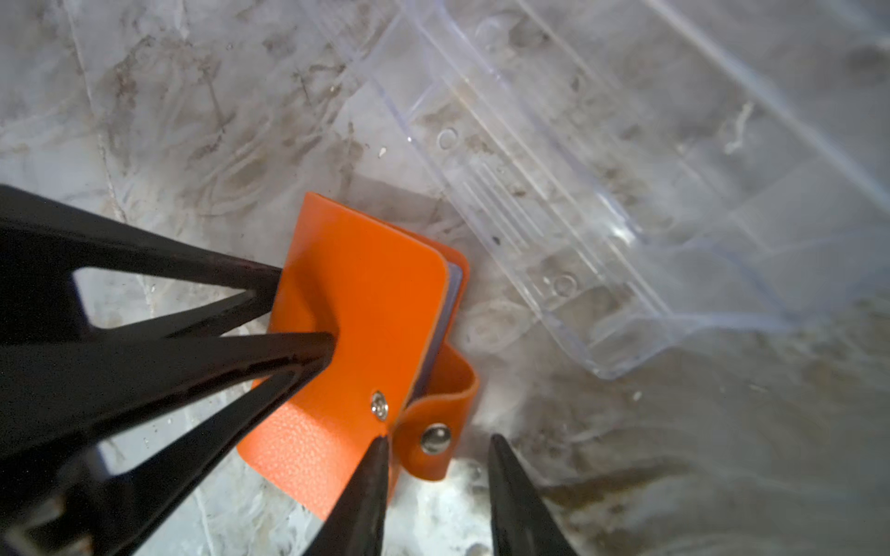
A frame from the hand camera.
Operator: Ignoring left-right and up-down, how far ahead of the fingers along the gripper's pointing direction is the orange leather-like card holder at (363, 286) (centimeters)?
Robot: Roughly 3.2 cm
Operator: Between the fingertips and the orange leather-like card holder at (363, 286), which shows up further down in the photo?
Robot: The fingertips
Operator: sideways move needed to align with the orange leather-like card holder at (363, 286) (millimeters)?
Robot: 25 mm to the left
